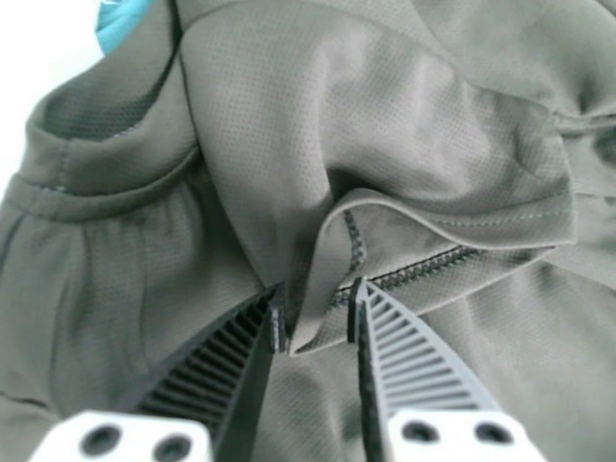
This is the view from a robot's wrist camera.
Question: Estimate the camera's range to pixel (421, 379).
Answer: About 8.8 cm.

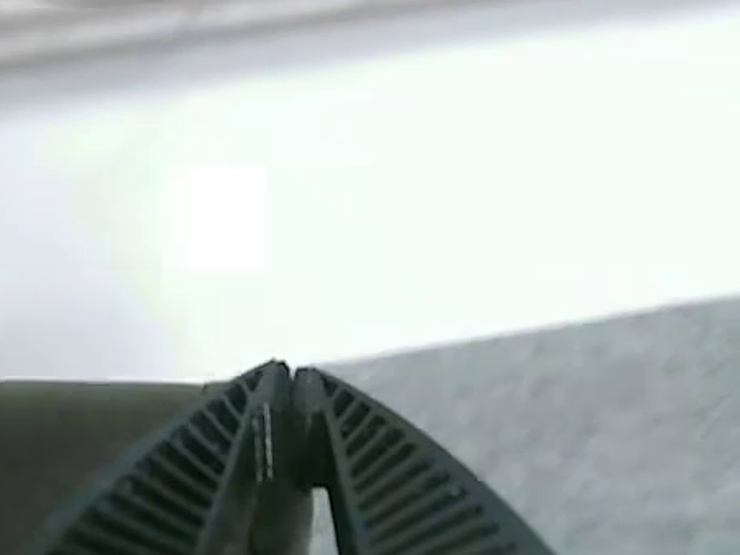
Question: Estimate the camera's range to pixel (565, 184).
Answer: About 45.9 cm.

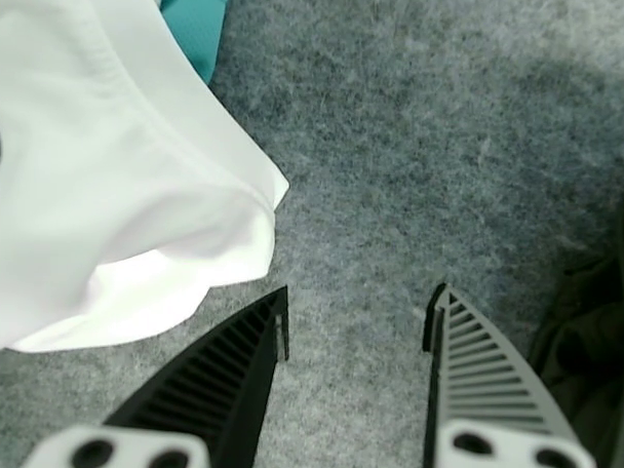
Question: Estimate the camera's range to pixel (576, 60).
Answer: About 14.0 cm.

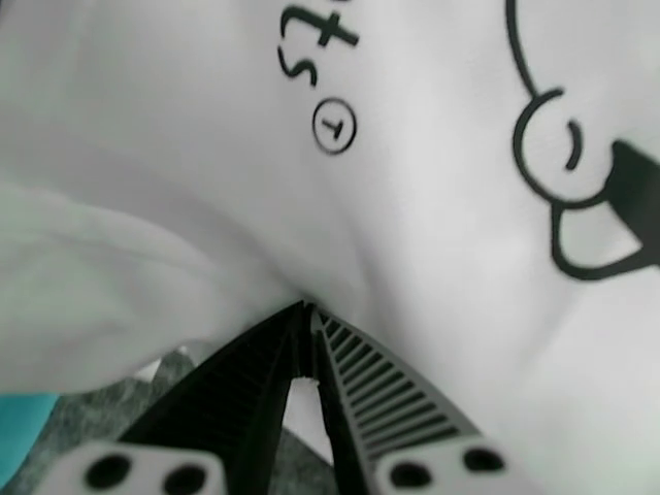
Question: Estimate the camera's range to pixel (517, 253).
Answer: About 13.9 cm.

